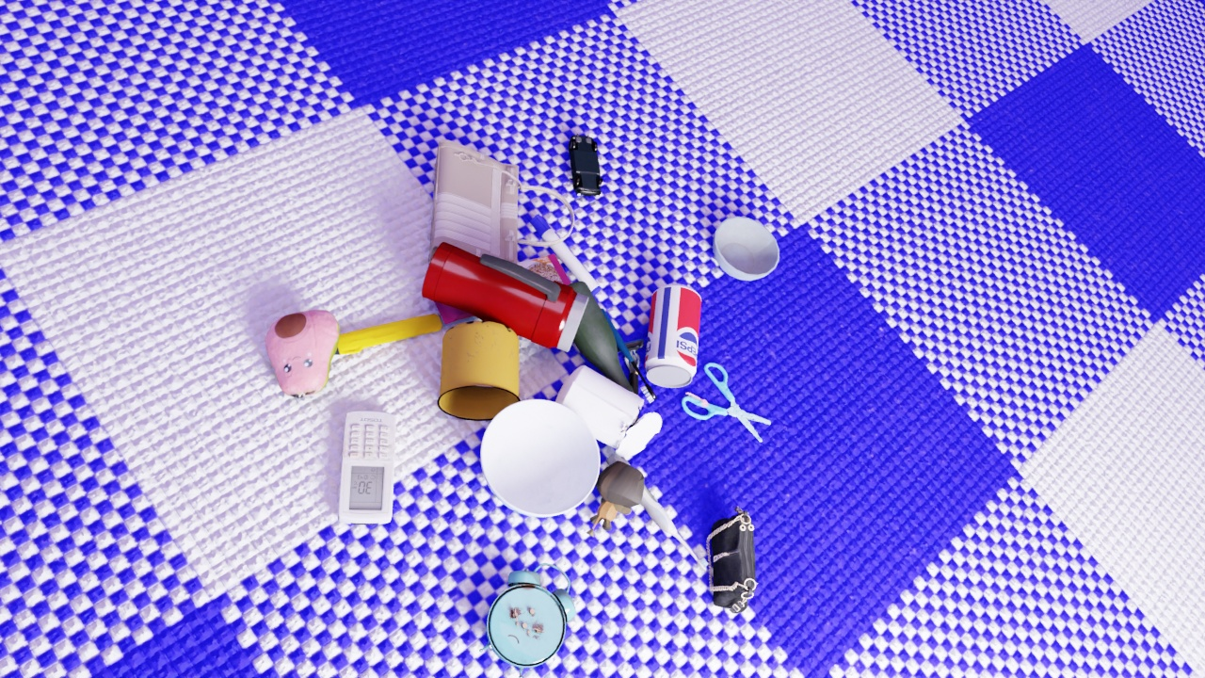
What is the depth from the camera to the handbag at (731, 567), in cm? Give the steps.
Edges: (736, 508), (741, 612)
Real span across the line of sight ≈ 12.8 cm
Apparent span = sqrt((741 - 736)^2 + (612 - 508)^2) = 104 px
Focal length ≈ 860 px
Depth = focal length * real span / apparent span = 860 * 12.8 / 104 = 105.8 cm
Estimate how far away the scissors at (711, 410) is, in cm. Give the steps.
Edges: (688, 392), (762, 442)
Real span across the line of sight ≈ 12.5 cm
Apparent span = sqrt((762 - 688)^2 + (442 - 392)^2) = 89 px
Depth = focal length * real span / apparent span = 860 * 12.5 / 89 = 120.8 cm
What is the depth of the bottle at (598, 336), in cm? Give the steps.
Edges: (577, 281), (617, 383)
Real span across the line of sight ≈ 14.8 cm
Apparent span = sqrt((617 - 577)^2 + (383 - 281)^2) = 110 px
Depth = focal length * real span / apparent span = 860 * 14.8 / 110 = 115.7 cm
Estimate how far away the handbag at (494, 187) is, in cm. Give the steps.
Edges: (432, 214), (575, 214)
Real span across the line of sight ≈ 19.8 cm
Apparent span = 575 - 432 = 143 px
Depth = focal length * real span / apparent span = 860 * 19.8 / 143 = 119.1 cm
